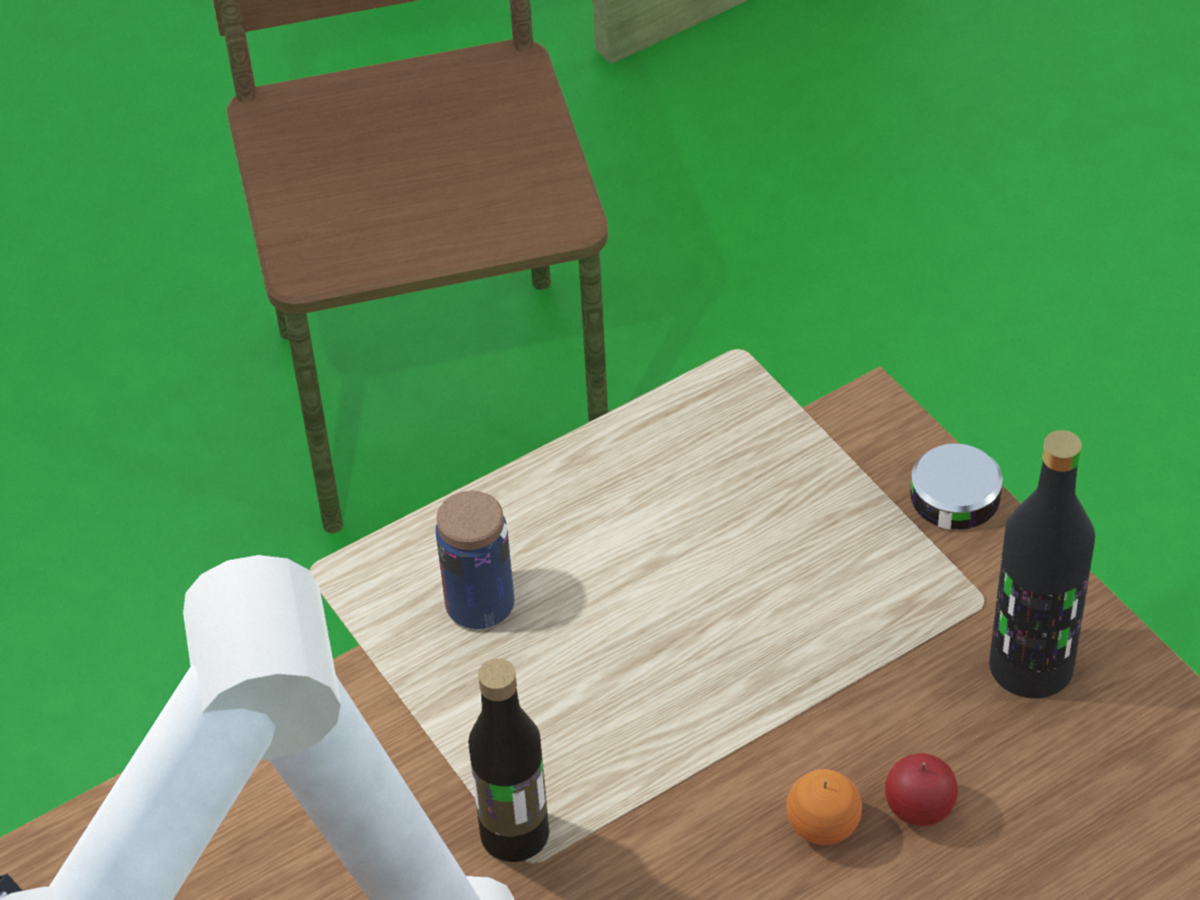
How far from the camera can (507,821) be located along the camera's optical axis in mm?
2224

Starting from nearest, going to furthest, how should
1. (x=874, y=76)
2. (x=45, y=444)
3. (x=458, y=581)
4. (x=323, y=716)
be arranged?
1. (x=323, y=716)
2. (x=458, y=581)
3. (x=45, y=444)
4. (x=874, y=76)

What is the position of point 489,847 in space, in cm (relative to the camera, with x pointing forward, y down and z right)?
(226.9, 34.0, -9.4)

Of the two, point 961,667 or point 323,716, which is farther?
point 961,667

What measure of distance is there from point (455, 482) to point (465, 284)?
0.387 metres

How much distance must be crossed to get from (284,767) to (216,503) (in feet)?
6.456

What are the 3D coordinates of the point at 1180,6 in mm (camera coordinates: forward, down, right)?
(4305, -720, 942)

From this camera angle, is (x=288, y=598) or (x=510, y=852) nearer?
(x=288, y=598)

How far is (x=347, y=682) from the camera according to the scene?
7.894 ft

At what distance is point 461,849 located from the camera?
2.284 metres

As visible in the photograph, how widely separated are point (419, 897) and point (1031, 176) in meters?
2.419

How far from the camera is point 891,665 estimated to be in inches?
94.32

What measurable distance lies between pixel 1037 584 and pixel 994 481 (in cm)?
25.6

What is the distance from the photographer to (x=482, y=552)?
2352 millimetres

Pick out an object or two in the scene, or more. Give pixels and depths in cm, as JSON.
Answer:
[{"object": "bottle", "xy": [1043, 579], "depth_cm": 223.9}, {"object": "can", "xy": [956, 486], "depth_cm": 248.6}]

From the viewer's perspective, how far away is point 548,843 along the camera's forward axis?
2.282m

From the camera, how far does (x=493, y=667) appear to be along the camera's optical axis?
2121mm

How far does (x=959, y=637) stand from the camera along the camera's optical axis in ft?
7.919
